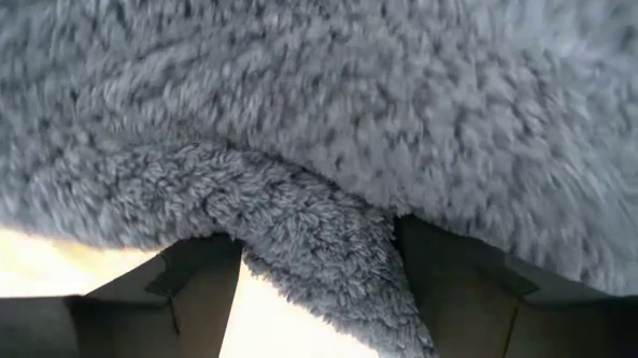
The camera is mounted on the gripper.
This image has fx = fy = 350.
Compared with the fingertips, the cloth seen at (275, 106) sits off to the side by 15 mm to the left.
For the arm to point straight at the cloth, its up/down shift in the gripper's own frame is 38 mm up.
